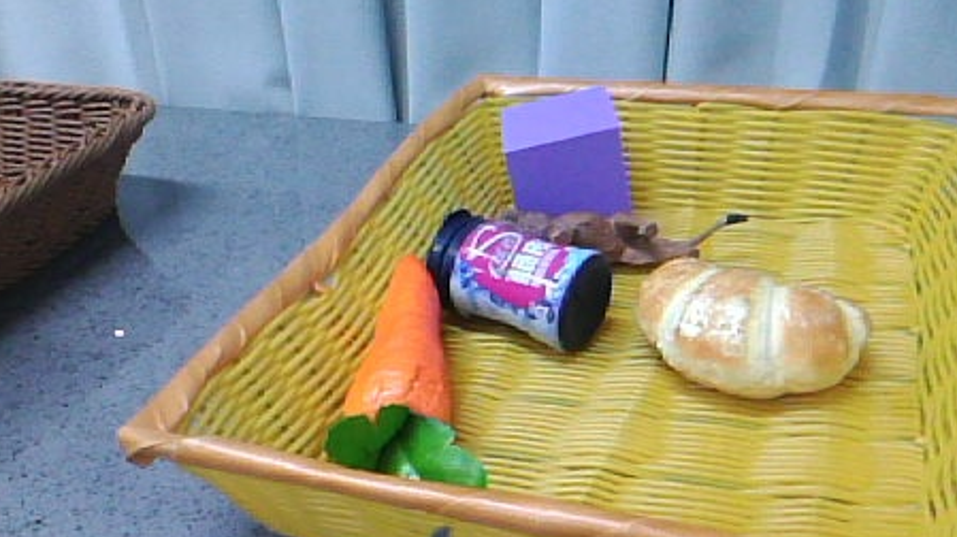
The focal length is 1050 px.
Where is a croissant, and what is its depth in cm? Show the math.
Position in the image: (747, 333)
Edge pixels: (640, 299), (853, 365)
Apparent size = sqrt((853 - 640)**2 + (365 - 299)**2) = 223 px
Real size ~ 9.2 cm
Distance from the camera = focal length * real size / apparent size = 1050 * 9.2 / 223 = 43.3 cm
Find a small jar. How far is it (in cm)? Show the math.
Position in the image: (501, 273)
Edge pixels: (429, 250), (607, 310)
Apparent size = sqrt((607 - 429)**2 + (310 - 250)**2) = 188 px
Real size ~ 8.9 cm
Distance from the camera = focal length * real size / apparent size = 1050 * 8.9 / 188 = 49.7 cm
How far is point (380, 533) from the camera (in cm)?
33.2
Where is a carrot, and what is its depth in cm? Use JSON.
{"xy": [401, 371], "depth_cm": 39.8}
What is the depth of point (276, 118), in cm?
82.8
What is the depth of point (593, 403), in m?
0.453
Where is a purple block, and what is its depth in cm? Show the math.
Position in the image: (563, 137)
Edge pixels: (509, 166), (620, 147)
Apparent size = sqrt((620 - 509)**2 + (166 - 147)**2) = 113 px
Real size ~ 5.7 cm
Distance from the camera = focal length * real size / apparent size = 1050 * 5.7 / 113 = 53.0 cm
